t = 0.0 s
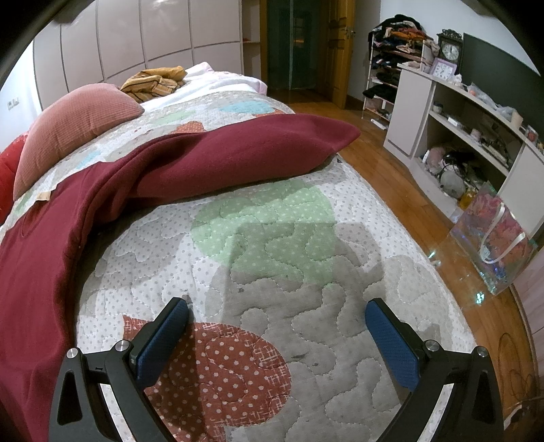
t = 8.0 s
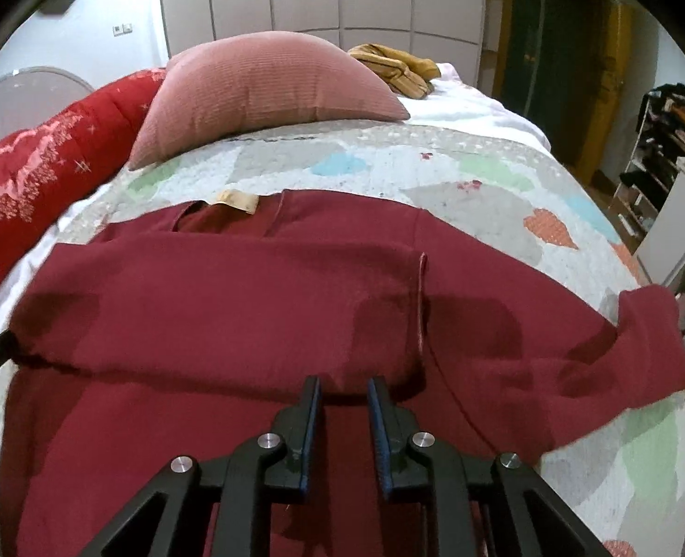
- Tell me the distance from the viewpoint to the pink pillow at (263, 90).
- 12.8 inches
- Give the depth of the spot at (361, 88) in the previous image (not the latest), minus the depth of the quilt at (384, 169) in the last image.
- 54.0 inches
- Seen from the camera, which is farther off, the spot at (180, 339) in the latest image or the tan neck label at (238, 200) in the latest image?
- the tan neck label at (238, 200) in the latest image
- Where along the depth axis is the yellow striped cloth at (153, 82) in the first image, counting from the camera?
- 19.0 inches
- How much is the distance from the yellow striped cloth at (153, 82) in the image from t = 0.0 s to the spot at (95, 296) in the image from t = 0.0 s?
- 30.1 inches
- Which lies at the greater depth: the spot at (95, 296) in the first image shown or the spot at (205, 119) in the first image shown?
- the spot at (205, 119) in the first image shown
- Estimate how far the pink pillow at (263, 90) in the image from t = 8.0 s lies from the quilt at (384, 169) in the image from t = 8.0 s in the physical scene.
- 8.5 inches
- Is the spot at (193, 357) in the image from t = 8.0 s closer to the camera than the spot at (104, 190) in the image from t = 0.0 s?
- no
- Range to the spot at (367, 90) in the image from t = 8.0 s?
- 14.5 inches
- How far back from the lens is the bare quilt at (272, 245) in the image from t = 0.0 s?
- 5.0 inches
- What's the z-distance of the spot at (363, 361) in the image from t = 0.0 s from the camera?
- 3.4 inches
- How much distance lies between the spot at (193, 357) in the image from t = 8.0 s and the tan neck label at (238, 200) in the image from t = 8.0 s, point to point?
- 5.5 inches
